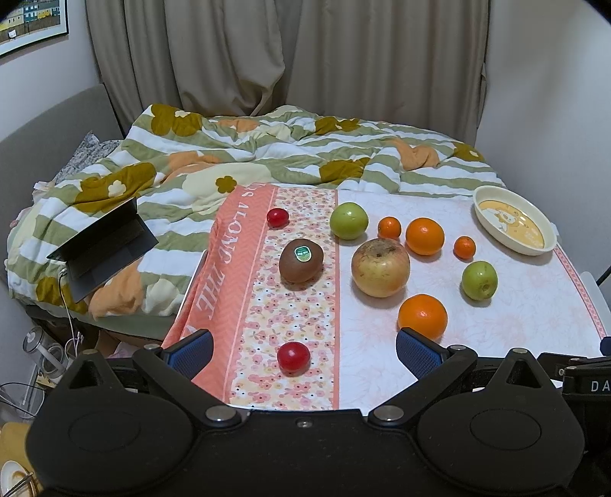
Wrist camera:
estimated depth of the open laptop at <103, 249> ... 0.687 metres
distance camera to the brown kiwi at <301, 261> ... 0.344 metres
the striped flowered quilt at <267, 153>–the open laptop at <103, 249> distance ... 0.671 metres
the surface at <329, 232> camera depth ... 0.437 metres
Distance (the brown kiwi at <301, 261>, the cream dish at <514, 226>) ... 0.443 metres
Euclidean the surface at <94, 260>–the surface at <183, 108> ... 1.062 metres
direct distance the large yellow-red apple at <380, 267>–the surface at <343, 78> ... 1.410 metres
